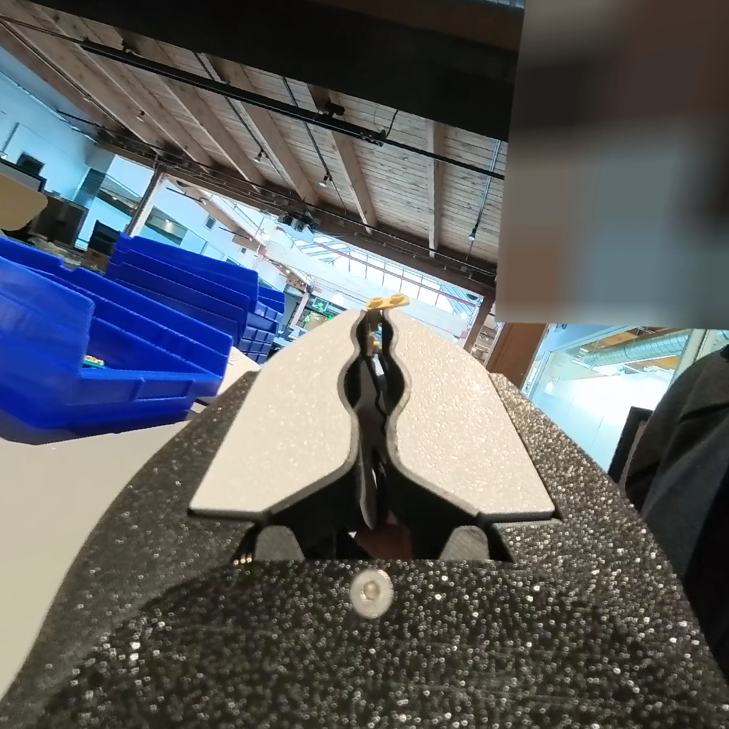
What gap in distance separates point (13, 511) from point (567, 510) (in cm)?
25.8

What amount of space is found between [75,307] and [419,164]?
4.633 m

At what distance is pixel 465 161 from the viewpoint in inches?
152.11

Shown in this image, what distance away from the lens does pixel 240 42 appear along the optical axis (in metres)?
2.261

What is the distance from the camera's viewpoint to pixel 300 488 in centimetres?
6.8

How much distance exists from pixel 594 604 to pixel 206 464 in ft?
0.221

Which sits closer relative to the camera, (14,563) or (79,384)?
(14,563)

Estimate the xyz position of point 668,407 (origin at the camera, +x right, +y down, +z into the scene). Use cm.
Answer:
(24.2, 3.3, 28.6)

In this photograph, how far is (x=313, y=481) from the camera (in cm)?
6.9

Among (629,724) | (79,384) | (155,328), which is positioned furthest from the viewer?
(155,328)

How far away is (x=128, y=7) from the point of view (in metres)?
2.459

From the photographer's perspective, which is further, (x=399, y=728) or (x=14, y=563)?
(x=14, y=563)

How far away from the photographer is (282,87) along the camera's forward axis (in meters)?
3.988

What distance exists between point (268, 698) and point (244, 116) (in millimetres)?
5822

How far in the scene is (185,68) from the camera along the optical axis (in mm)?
4337

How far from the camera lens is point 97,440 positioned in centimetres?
30.2

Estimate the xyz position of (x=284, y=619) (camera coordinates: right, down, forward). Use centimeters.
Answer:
(-1.0, 3.2, 4.9)

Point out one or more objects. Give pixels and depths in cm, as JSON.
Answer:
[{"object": "grey table", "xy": [34, 521], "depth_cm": 19.8}, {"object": "small yellow lego plate", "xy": [387, 302], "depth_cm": 13.1}]
